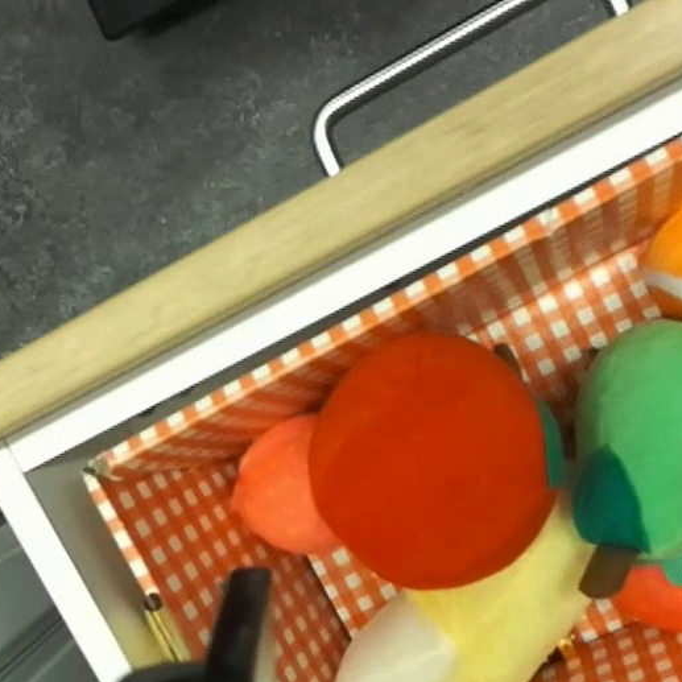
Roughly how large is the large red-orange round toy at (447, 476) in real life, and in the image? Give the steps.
True size ≈ 7.7 cm
Endpoints: (346, 375), (521, 550)
Size in the image = √((521 - 346)² + (550 - 375)²) = 247 px
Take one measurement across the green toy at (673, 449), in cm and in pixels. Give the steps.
True size ≈ 7.5 cm
Endpoints: (670, 557), (678, 322)
Size in the image = √((678 - 670)² + (557 - 322)²) = 235 px
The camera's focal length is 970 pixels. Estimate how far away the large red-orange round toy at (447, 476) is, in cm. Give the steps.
Distance from the camera = focal length × true size / size in the image = 970 × 7.7 / 247 = 30.2 cm
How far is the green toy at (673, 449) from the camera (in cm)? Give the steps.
Distance from the camera = focal length × true size / size in the image = 970 × 7.5 / 235 = 31.0 cm
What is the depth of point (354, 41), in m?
1.054
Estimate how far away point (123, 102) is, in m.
1.119
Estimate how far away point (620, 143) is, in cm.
25.7
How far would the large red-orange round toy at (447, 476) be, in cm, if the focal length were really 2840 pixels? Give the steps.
Distance from the camera = focal length × true size / size in the image = 2840 × 7.7 / 247 = 88.5 cm
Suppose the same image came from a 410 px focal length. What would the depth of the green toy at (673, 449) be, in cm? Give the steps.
Distance from the camera = focal length × true size / size in the image = 410 × 7.5 / 235 = 13.1 cm
